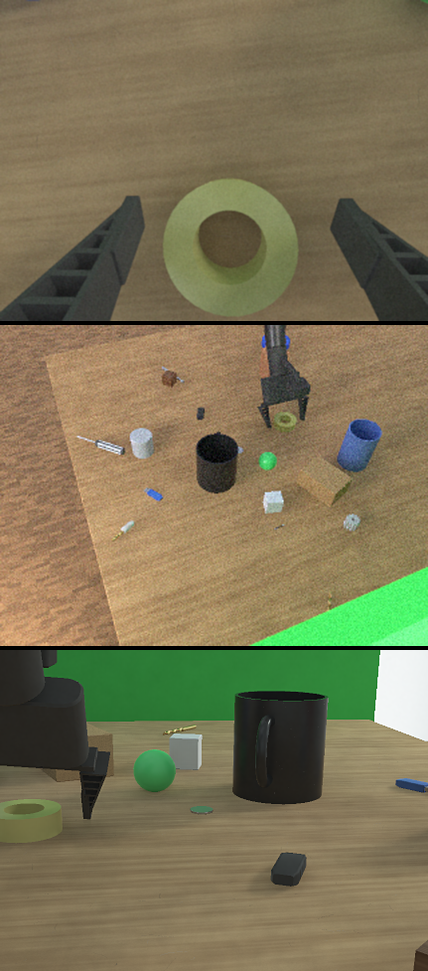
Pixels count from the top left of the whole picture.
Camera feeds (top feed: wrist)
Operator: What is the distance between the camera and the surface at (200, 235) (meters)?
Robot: 0.128 meters.
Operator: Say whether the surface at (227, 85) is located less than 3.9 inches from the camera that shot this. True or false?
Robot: False.
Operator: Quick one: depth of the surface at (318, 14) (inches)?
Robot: 5.0 inches.
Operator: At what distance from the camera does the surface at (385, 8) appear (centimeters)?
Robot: 12.6 centimeters.
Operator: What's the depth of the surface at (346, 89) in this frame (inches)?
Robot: 4.9 inches.
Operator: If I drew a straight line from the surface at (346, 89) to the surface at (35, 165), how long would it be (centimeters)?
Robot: 16.9 centimeters.
